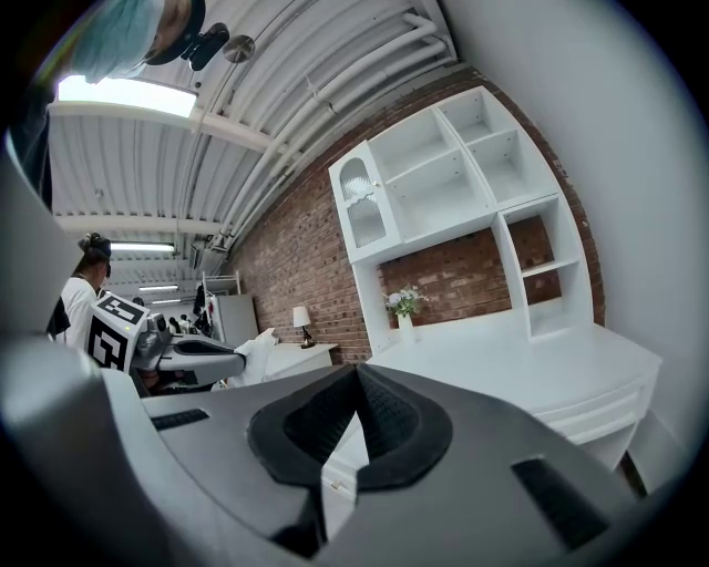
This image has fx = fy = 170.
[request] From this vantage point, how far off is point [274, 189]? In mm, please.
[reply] 1659 mm
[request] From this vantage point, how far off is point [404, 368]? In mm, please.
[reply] 632 mm
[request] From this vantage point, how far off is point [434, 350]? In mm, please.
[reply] 714 mm
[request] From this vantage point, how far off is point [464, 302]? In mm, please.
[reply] 839 mm
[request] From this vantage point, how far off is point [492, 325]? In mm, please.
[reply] 697 mm
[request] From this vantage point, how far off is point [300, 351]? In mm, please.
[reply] 1349 mm
